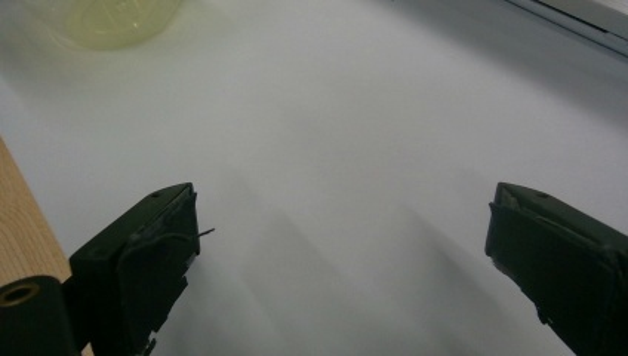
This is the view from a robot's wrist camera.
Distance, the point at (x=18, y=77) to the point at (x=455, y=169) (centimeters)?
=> Around 22.0 centimeters.
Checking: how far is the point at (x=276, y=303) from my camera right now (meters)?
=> That's 0.112 meters.
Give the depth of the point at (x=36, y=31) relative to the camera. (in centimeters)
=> Maybe 18.2 centimeters.
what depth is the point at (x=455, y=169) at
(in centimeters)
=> Looks like 13.2 centimeters.
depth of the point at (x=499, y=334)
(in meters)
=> The depth is 0.104 meters.
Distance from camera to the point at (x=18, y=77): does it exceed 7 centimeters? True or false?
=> True.
